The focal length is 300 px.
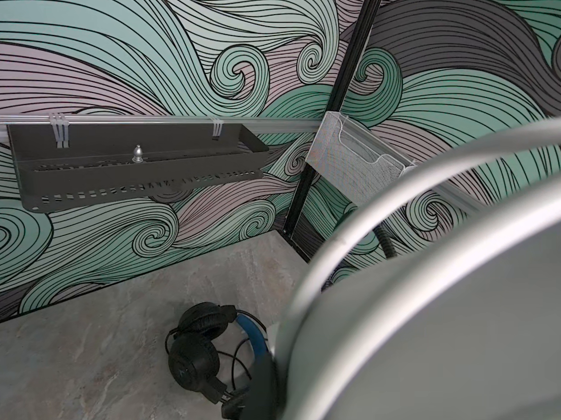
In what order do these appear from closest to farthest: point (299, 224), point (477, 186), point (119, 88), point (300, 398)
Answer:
point (300, 398), point (119, 88), point (477, 186), point (299, 224)

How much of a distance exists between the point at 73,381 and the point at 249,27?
713mm

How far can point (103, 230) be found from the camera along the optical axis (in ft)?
2.163

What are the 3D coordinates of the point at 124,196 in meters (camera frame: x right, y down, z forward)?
(-0.241, -0.020, 0.464)

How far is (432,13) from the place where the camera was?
2.158 ft

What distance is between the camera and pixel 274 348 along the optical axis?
8.9 cm

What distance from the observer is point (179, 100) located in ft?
1.943

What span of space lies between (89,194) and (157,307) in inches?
14.64

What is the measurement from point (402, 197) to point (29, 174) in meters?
0.447

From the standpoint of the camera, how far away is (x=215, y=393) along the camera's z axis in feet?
1.848

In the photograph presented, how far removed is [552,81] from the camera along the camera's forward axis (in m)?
0.542

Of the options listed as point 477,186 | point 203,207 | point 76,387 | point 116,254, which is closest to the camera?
point 76,387

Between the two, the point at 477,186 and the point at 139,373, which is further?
the point at 477,186

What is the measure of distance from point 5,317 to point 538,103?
1.116 meters

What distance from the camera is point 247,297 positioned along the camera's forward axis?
81.0cm

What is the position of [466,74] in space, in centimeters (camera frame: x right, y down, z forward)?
(40.1, -27.3, 63.4)

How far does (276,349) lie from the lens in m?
0.088

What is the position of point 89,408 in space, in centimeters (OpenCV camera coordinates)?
(-33.2, 32.2, 53.5)

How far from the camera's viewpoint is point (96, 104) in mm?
506

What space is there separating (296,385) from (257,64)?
2.230ft

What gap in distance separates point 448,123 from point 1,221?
90.7cm

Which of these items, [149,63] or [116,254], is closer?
[149,63]
